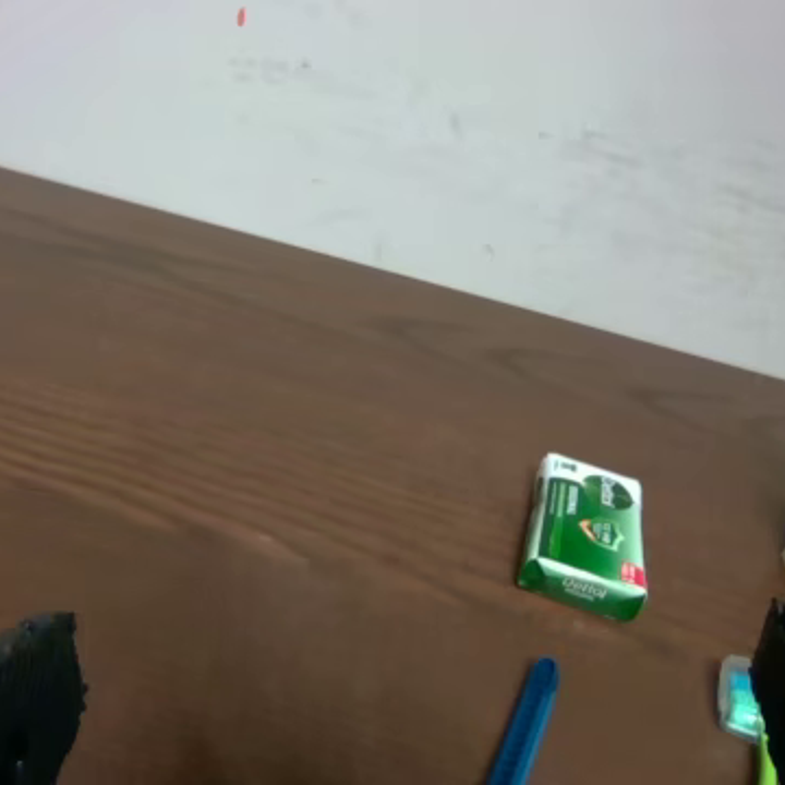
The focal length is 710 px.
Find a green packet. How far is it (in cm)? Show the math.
Pixel: (581, 563)
Opposite edges: (530, 518), (642, 554)
Span in pixels = sqrt((642 - 530)**2 + (554 - 518)**2) = 118 px
Actual span ~ 5.6 cm
Distance from the camera = focal length * actual span / span in pixels = 710 * 5.6 / 118 = 33.7 cm
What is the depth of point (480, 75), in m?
0.53
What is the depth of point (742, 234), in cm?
56.8
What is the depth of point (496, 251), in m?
0.60
